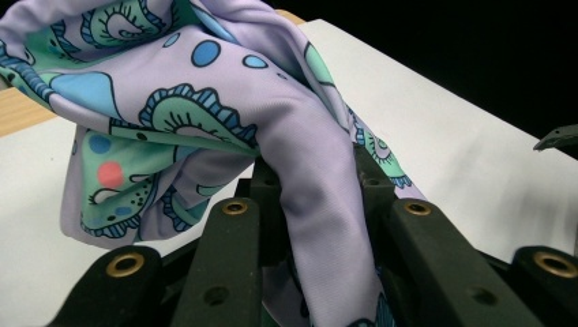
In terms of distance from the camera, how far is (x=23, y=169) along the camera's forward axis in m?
0.260

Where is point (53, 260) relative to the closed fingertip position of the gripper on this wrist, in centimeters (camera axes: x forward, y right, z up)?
(10.6, -18.6, -6.5)

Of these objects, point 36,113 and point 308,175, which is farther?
point 36,113

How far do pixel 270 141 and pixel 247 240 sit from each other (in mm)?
34

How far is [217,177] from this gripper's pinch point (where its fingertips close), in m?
0.042

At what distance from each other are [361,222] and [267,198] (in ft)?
0.087

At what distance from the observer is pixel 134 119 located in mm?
95

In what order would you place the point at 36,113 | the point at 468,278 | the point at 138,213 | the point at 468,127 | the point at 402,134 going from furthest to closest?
1. the point at 468,127
2. the point at 402,134
3. the point at 36,113
4. the point at 138,213
5. the point at 468,278

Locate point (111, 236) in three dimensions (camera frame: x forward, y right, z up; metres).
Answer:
(0.135, -0.082, -0.033)

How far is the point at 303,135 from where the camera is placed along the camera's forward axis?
86mm

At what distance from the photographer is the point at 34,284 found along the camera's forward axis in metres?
0.208

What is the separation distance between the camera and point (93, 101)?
95 millimetres

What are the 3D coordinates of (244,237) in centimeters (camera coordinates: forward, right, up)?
(6.5, -1.0, -1.6)

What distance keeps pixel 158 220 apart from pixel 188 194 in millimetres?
23

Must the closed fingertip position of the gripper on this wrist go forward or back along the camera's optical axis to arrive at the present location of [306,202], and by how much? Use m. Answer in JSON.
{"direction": "back", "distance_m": 0.033}

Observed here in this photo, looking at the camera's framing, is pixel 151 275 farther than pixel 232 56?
No

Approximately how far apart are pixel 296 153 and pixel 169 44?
0.057 metres

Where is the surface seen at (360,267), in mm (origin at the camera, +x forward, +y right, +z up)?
(71, 17, -25)

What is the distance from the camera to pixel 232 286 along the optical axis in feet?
0.171

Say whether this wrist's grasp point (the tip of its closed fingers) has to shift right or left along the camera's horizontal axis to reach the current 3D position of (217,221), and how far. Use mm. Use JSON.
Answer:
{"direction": "left", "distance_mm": 27}

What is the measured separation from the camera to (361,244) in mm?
73

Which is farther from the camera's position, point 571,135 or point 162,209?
point 571,135

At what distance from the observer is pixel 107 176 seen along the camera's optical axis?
10.8cm

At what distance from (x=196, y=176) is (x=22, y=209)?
0.211m

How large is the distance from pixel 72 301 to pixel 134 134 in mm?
60

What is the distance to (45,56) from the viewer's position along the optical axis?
104mm

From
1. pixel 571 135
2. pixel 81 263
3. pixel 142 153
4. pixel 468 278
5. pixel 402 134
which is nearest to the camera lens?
pixel 468 278
